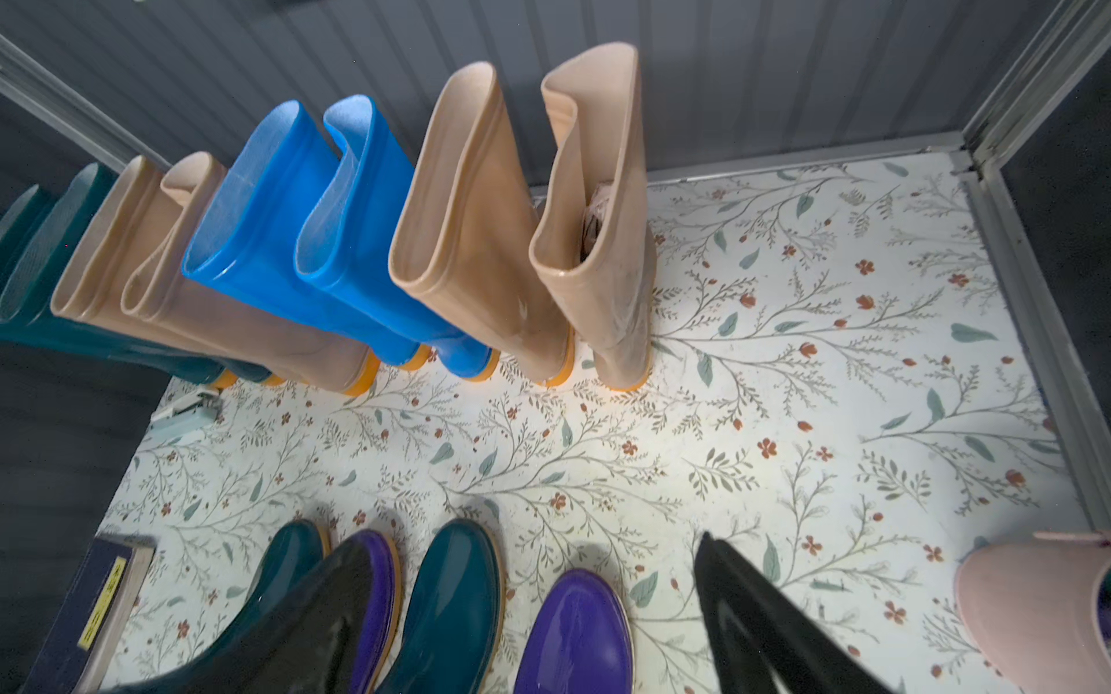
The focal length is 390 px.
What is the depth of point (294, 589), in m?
0.076
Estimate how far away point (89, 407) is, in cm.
60.7
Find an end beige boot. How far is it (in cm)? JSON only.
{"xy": [140, 273], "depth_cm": 30.9}
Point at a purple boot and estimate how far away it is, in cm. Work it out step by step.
Position in the image: (576, 659)
Opposite edges: (531, 631), (629, 631)
Size in the image = 629 − 531 = 98 px
True size ≈ 8.3 cm
Distance = focal length × true size ÷ size in the image = 390 × 8.3 ÷ 98 = 33.0 cm
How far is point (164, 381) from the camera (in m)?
0.698
